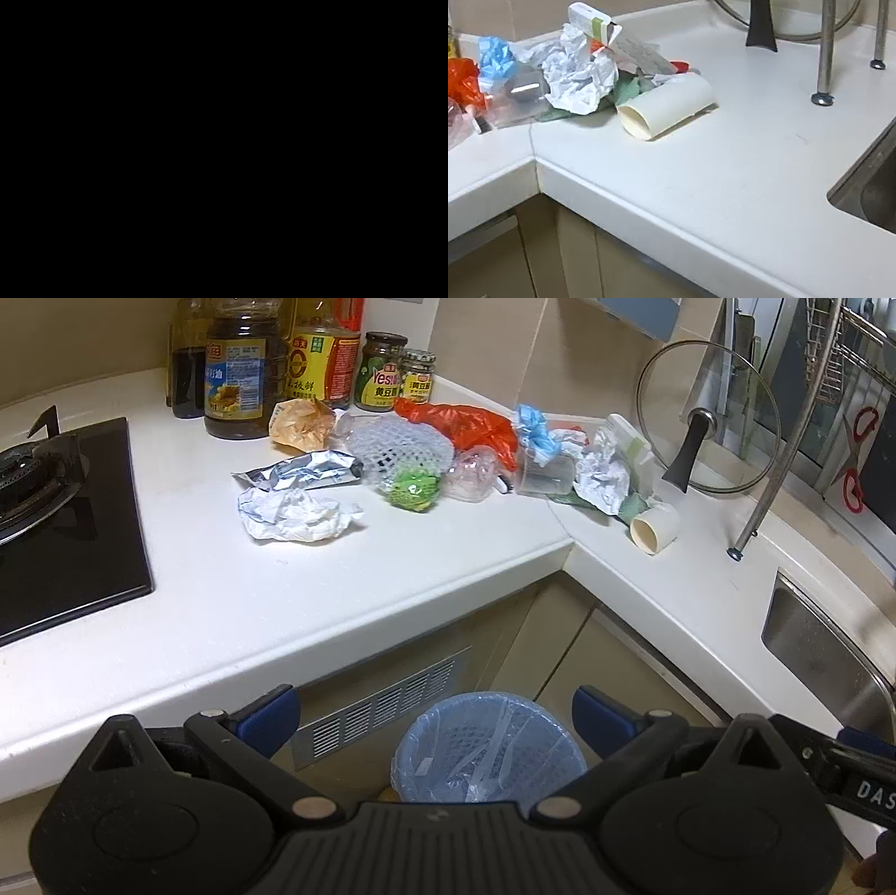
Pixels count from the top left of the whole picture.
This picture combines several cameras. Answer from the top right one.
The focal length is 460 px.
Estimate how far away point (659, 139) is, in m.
0.453
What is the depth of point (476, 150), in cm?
46.2
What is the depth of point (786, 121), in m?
0.474
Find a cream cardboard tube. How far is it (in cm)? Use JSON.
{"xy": [665, 111], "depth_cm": 45.2}
